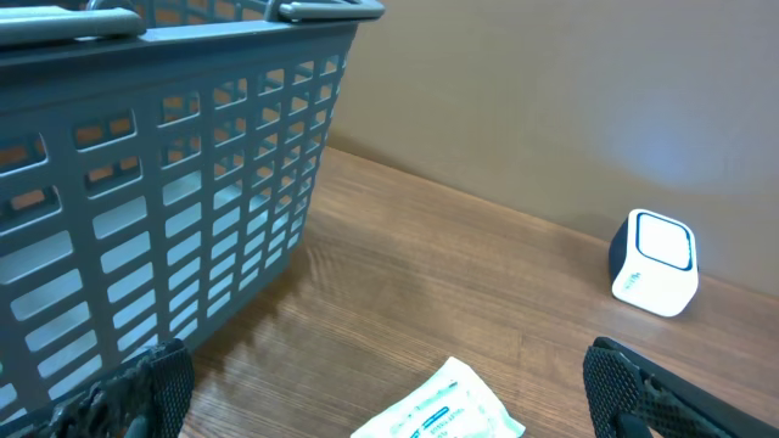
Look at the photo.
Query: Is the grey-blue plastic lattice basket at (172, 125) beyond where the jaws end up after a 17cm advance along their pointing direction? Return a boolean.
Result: False
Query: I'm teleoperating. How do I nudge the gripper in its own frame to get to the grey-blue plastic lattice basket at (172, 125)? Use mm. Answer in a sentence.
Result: In the end effector's own frame, reaching the grey-blue plastic lattice basket at (172, 125) takes a move of 104mm to the left, 30mm up and 117mm forward.
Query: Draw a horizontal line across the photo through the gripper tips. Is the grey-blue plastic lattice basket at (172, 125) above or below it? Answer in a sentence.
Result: The grey-blue plastic lattice basket at (172, 125) appears above the gripper tips in the photo.
